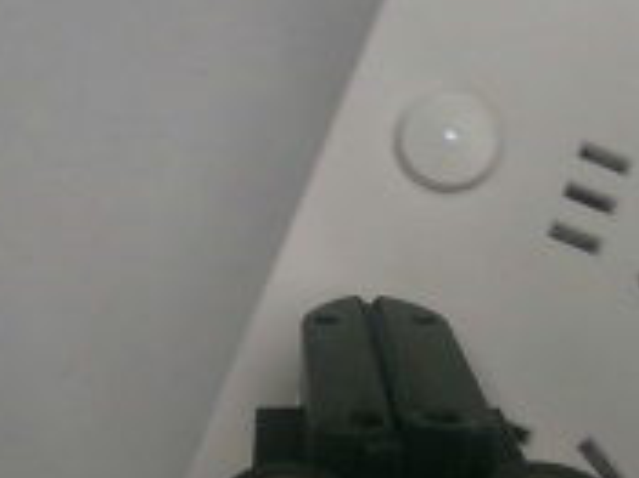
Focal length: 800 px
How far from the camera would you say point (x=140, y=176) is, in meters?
0.147 meters

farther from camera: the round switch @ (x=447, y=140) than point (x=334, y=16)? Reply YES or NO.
NO

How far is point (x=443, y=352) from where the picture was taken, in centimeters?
8.3 centimeters

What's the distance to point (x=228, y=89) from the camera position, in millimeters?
152 millimeters

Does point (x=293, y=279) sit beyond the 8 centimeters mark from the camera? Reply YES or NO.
YES

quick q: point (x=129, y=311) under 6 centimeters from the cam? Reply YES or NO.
NO

